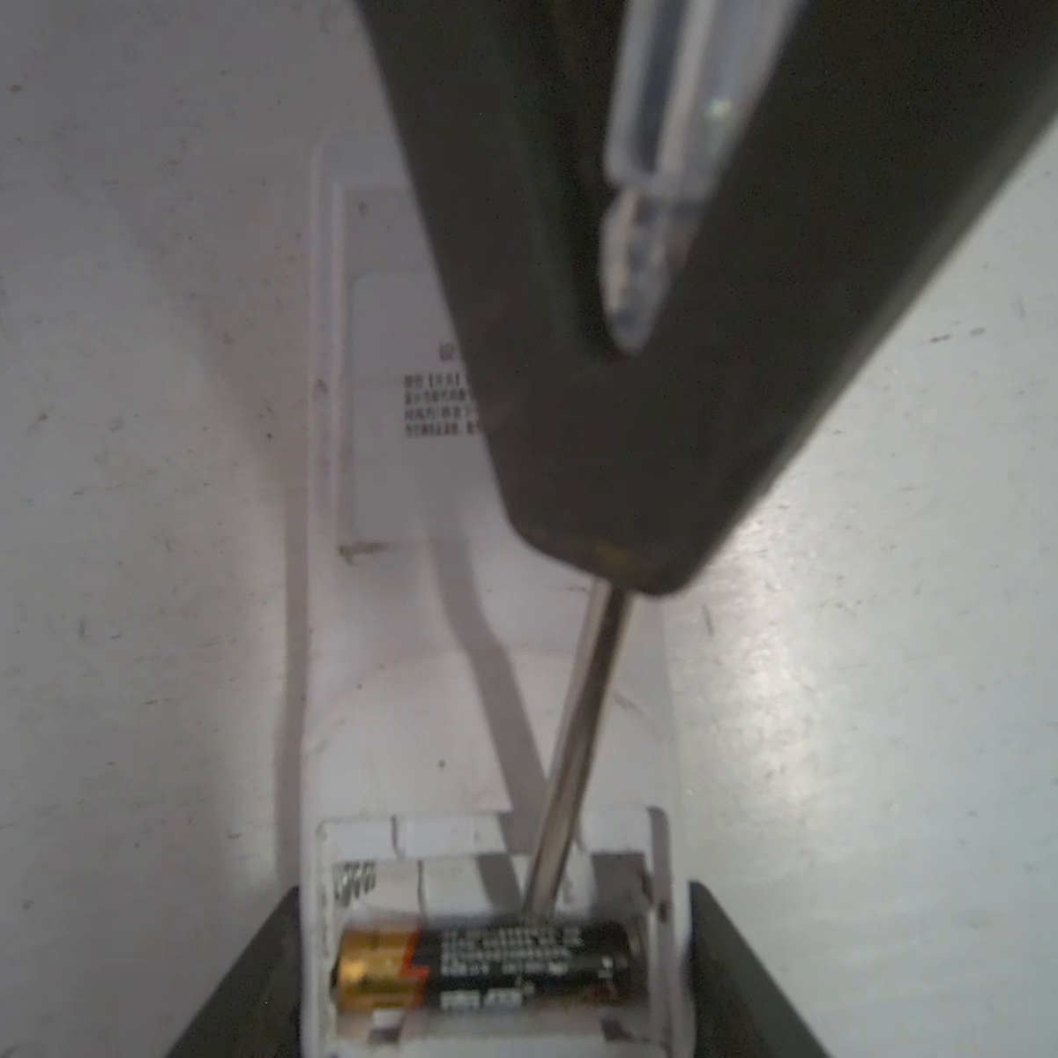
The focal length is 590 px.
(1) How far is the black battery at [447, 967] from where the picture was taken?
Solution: 7.6 centimetres
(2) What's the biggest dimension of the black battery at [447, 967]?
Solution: 4.0 centimetres
